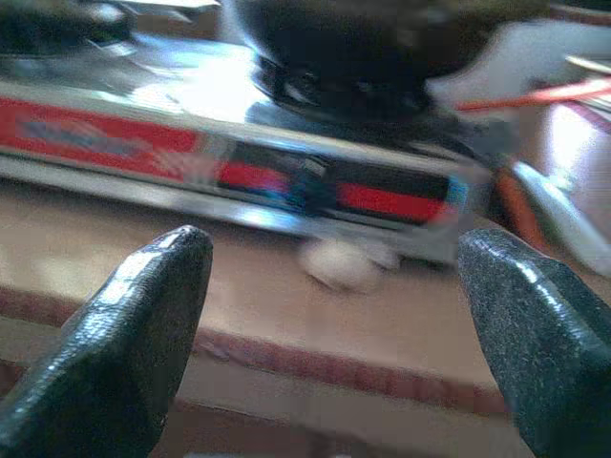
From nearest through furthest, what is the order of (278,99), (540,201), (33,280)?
(33,280)
(278,99)
(540,201)

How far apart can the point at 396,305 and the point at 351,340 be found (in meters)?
0.053

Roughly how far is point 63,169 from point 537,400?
37.5 cm

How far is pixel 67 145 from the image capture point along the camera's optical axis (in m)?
0.332

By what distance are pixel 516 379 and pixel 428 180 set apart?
249 mm

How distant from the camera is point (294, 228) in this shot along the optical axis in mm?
319

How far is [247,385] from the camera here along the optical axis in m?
0.270

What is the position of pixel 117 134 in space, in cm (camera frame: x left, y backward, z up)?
(15.9, -32.6, 7.6)

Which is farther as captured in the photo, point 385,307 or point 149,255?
point 385,307

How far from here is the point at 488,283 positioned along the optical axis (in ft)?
0.281

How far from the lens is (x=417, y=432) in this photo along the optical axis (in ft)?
0.886

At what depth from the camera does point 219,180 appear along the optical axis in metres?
0.320

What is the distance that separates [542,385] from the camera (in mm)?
67

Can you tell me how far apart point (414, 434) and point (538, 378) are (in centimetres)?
24.0

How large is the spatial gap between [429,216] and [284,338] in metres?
0.148

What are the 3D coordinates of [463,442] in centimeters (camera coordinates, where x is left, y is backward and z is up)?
(-11.1, -26.8, -15.3)

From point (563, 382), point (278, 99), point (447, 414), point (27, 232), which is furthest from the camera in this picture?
point (278, 99)

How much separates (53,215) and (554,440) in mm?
391

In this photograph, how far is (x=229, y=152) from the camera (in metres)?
0.319

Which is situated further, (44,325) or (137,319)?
(44,325)

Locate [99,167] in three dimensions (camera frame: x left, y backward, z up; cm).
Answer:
(17.6, -33.1, 4.8)

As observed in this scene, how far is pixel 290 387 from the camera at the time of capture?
0.264m

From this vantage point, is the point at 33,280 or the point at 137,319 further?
the point at 33,280
